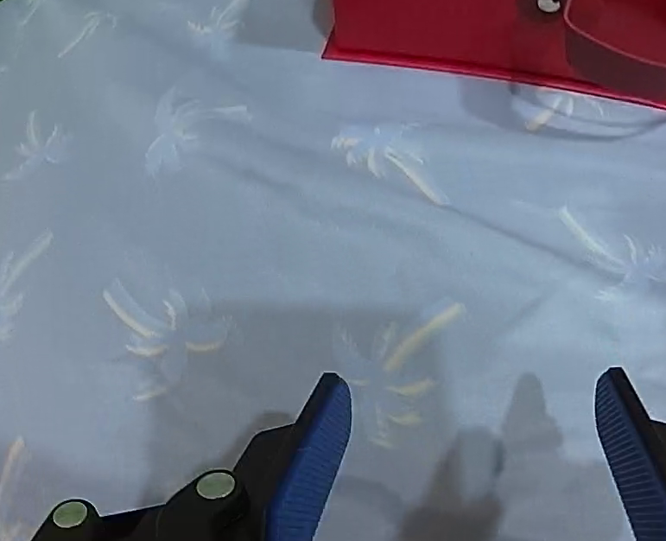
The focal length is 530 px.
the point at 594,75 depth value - 18.2 centimetres.
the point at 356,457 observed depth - 15.1 centimetres.
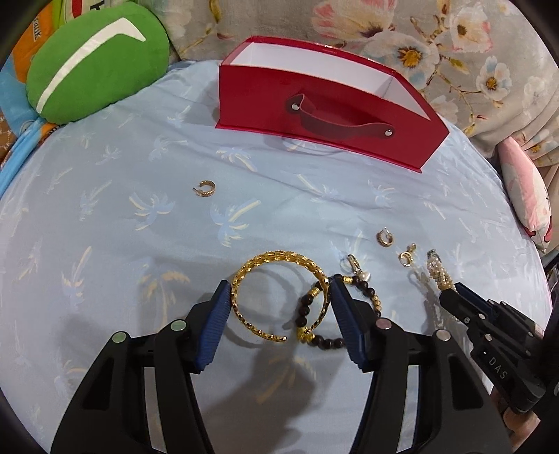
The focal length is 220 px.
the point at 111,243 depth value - 14.1 centimetres.
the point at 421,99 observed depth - 27.5 centimetres.
